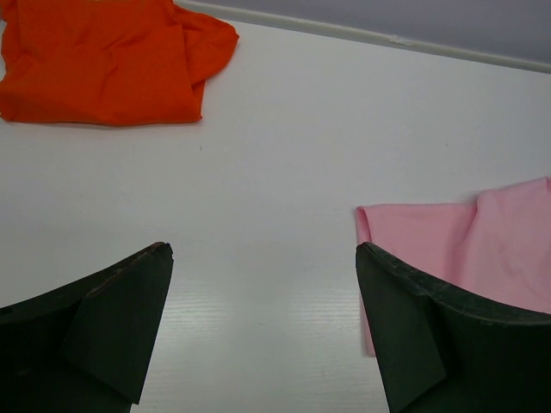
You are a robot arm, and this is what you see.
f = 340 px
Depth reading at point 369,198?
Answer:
Maybe 44.5 cm.
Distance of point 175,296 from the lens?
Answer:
Somewhere near 35.4 cm.
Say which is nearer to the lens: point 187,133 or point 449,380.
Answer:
I'd say point 449,380.
